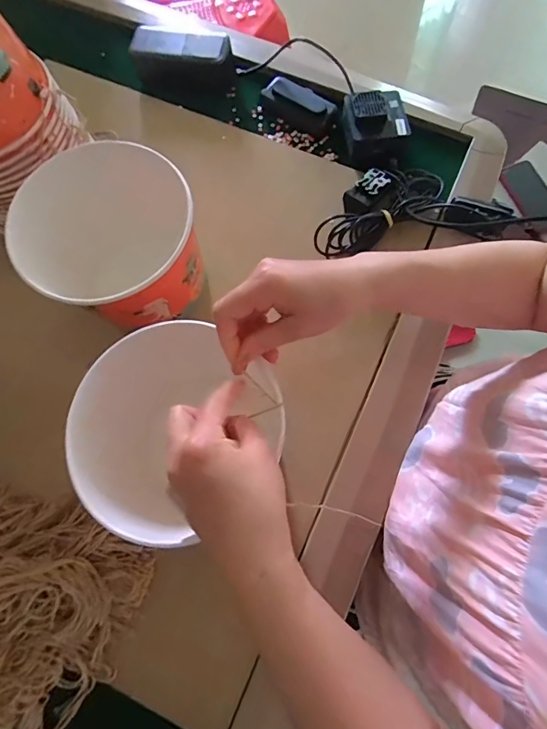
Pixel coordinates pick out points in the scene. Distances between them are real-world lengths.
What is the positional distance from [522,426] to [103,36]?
760 millimetres

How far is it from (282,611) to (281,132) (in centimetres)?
54.9

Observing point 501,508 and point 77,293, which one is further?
point 77,293

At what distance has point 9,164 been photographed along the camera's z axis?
44.5 centimetres

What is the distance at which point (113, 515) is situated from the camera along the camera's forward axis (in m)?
0.34

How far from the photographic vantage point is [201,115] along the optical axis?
22.67 inches

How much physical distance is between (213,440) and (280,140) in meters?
0.45

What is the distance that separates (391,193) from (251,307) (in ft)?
0.95

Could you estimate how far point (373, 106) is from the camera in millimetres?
500

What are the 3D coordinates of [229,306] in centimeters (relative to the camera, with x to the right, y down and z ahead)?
(-3.0, -4.3, 31.1)

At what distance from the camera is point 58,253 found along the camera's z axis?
440 mm

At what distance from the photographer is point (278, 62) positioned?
584mm

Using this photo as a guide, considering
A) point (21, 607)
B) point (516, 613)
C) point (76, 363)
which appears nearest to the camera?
point (516, 613)

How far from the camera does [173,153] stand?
57.1cm

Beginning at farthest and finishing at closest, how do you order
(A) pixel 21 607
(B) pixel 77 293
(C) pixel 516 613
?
(B) pixel 77 293, (A) pixel 21 607, (C) pixel 516 613

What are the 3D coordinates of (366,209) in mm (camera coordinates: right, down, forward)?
(109, -181, 488)

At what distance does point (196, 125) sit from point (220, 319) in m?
0.40

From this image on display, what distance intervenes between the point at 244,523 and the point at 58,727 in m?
0.30

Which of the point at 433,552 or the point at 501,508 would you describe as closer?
the point at 501,508

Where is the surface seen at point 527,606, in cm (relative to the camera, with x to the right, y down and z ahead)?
(15.2, 14.2, 26.4)

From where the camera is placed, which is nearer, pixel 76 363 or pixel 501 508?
pixel 501 508

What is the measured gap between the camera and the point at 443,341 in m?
0.48

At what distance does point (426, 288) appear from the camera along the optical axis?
1.184 ft
